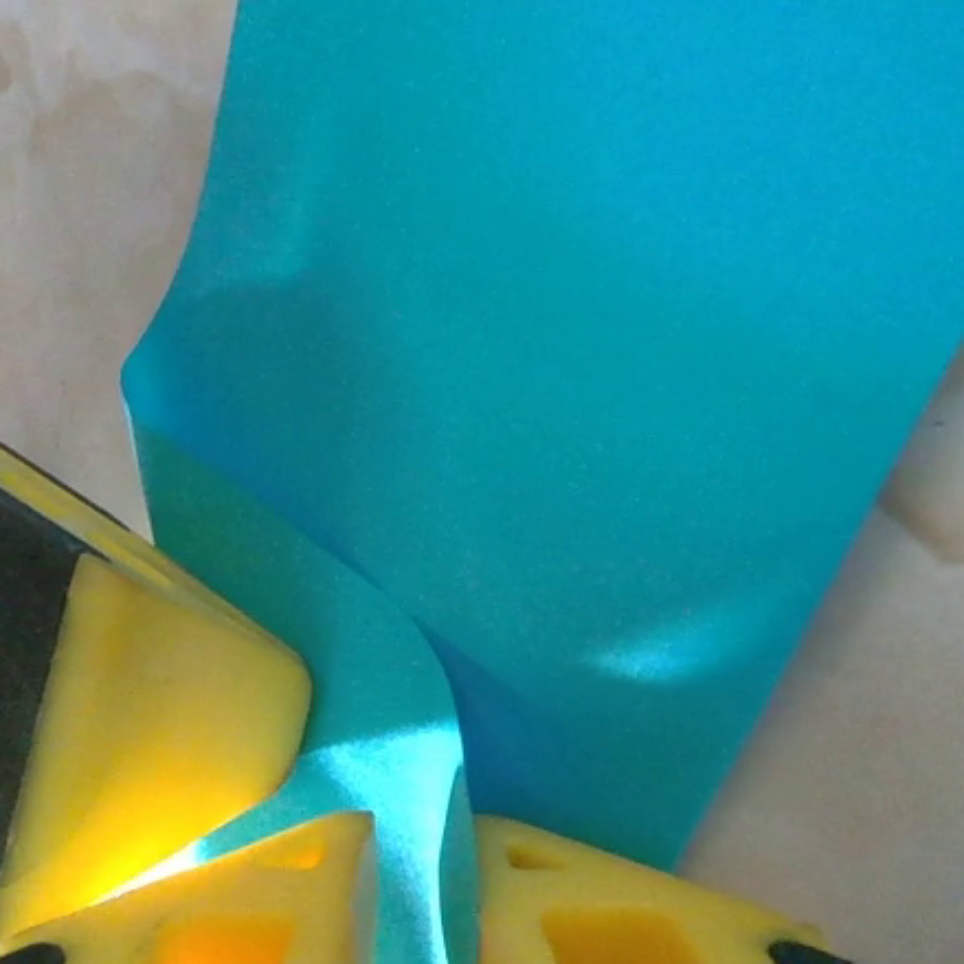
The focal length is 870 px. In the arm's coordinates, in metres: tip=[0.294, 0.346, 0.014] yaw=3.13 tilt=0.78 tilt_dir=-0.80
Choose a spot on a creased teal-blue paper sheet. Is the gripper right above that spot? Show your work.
Creased teal-blue paper sheet: pixel (567, 310)
Where the gripper would land: (425, 856)
Gap right in the picture ~ 0.017 m
Gap up in the picture ~ 0.057 m
Picture right, in the arm's axes = (cos(yaw), sin(yaw)) = (cos(3.13), sin(3.13)) = (-1.000, 0.012)
Picture up, in the arm's axes = (-sin(yaw), cos(yaw)) = (-0.012, -1.000)
Move = gap right * picture right + gap up * picture up = 0.017 * (-1.000, 0.012) + 0.057 * (-0.012, -1.000) = (-0.018, -0.057) m
Goal = tip + move = (0.294, 0.346) + (-0.018, -0.057) = (0.276, 0.289) m
Length of the move = sqrt((-0.018)**2 + (-0.057)**2) = 0.060 m
Lined up (within 0.02 m)? 0.060 >= 0.02, so no
